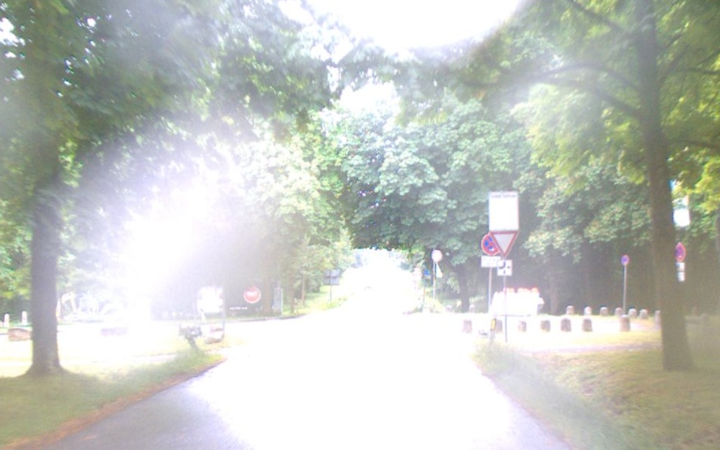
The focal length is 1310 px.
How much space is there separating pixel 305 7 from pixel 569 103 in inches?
305

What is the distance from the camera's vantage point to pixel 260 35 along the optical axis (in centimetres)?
2528

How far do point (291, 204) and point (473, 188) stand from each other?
10289 mm

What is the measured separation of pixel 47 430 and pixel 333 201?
2433 inches

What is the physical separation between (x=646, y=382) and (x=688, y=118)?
14.7 m

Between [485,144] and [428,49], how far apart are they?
47.6 m

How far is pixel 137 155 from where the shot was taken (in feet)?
93.9

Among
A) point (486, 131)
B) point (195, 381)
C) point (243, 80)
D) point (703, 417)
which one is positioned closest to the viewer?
point (703, 417)

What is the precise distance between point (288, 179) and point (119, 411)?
57721 millimetres

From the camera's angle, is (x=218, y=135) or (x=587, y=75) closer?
(x=587, y=75)

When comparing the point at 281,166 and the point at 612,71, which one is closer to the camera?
the point at 612,71

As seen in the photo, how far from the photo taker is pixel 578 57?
95.1 ft

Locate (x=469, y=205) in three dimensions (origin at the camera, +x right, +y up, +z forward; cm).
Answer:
(616, 108, 7329)

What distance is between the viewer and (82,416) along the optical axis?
17.1m

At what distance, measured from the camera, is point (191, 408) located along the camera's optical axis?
56.4 ft

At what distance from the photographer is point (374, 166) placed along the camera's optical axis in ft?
246

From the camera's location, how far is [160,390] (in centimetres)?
2064

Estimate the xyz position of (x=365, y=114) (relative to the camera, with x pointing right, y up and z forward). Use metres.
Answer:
(0.36, 5.98, 75.13)

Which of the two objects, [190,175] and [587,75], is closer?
[587,75]

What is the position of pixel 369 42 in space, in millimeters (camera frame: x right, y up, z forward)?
(179, 3128, 23789)

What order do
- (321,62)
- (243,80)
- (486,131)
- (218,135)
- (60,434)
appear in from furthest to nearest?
(486,131) → (218,135) → (243,80) → (321,62) → (60,434)

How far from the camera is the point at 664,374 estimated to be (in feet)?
81.3

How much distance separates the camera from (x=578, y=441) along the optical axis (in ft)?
46.1
